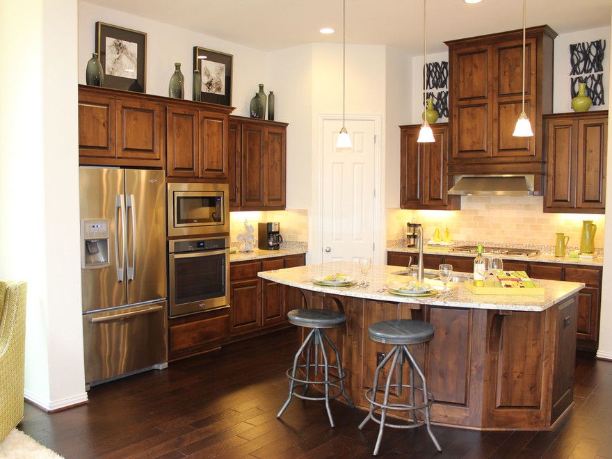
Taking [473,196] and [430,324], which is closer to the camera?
[430,324]

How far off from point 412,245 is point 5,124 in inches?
185

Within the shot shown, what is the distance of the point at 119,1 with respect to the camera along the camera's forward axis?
5.14 meters

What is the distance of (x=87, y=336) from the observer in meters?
4.47

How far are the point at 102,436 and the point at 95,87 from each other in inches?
106

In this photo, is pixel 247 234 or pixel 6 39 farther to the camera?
pixel 247 234

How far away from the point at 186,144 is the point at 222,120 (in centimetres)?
56

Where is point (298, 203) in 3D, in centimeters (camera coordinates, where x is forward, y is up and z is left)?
(678, 32, 9)

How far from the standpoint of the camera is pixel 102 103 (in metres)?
4.61

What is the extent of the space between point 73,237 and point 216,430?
5.87ft

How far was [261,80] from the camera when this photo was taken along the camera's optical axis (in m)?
6.99

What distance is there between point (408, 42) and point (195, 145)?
2842 millimetres

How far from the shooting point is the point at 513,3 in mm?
5156

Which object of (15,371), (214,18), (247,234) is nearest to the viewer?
(15,371)

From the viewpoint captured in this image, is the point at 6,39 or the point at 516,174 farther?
the point at 516,174

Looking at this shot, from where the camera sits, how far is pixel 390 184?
6.89 metres

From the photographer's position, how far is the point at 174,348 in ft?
17.1

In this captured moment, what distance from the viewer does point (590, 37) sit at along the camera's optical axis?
19.9ft

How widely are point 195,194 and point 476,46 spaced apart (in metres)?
3.54

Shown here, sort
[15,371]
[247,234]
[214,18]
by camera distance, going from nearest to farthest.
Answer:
[15,371] < [214,18] < [247,234]

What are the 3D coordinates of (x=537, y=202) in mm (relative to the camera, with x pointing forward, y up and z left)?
(6432, 306, -2646)

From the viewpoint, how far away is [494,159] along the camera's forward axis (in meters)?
6.24

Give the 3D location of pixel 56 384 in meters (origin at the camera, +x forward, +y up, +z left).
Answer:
(4.09, -1.15, 1.85)
